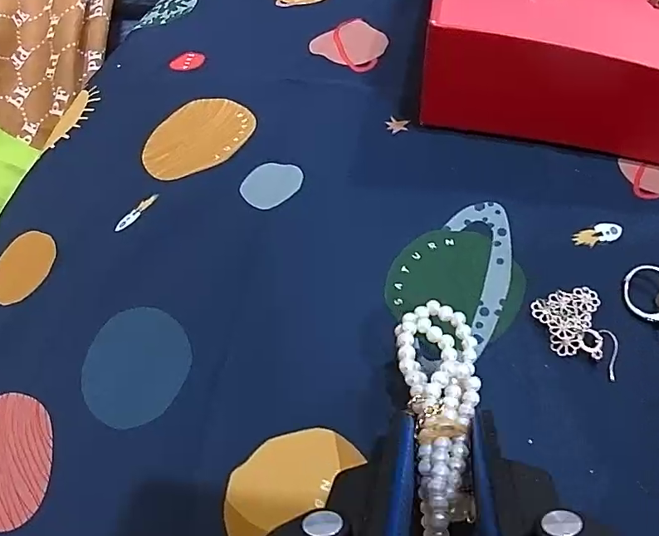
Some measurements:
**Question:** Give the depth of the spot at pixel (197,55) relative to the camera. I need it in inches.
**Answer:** That's 10.2 inches.

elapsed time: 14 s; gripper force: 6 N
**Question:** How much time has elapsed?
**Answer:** 14 seconds have elapsed.

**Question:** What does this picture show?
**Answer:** A gripper holds a beaded piece of jewellery over a space-themed fabric, with other jewellery and a box nearby.

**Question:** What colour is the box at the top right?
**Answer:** The box is red.

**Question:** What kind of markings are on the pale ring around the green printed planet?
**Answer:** Dark spots

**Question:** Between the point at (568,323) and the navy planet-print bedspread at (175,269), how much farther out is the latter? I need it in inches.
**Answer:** Around 1.0 inches, I think.

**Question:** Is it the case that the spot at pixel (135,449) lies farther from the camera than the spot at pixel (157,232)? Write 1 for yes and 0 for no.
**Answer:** 0

